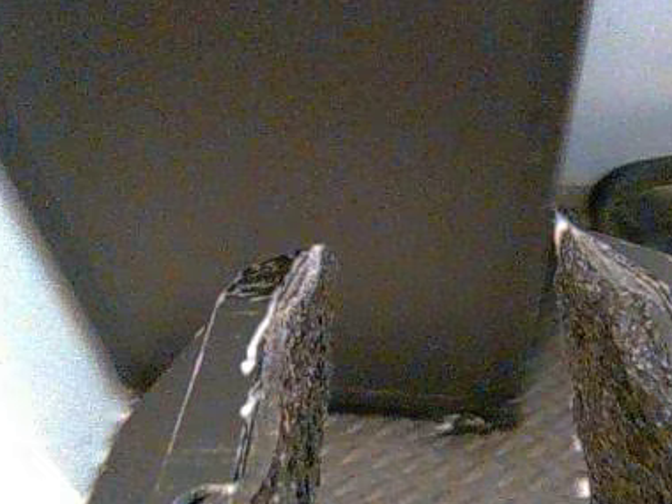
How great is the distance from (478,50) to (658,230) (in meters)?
0.526

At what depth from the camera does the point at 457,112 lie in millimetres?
501

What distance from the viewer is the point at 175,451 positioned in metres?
0.068

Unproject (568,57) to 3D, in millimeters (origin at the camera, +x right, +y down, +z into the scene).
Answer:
(151, -127, 453)

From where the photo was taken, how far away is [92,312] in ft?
2.478

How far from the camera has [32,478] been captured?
790 mm

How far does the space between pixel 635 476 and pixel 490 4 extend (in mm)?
398

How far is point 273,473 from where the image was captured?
0.071m

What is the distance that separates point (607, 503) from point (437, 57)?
1.347 feet

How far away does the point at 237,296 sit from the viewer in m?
0.087

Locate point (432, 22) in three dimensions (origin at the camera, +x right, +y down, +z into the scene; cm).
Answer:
(6.1, -14.6, 44.4)

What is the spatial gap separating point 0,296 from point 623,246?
26.57 inches

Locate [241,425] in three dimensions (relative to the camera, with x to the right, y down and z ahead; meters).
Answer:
(-0.009, 0.016, 0.069)

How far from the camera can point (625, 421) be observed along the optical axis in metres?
0.079

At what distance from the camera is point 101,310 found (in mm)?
751

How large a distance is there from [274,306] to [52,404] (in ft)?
2.528

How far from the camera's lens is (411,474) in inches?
31.98
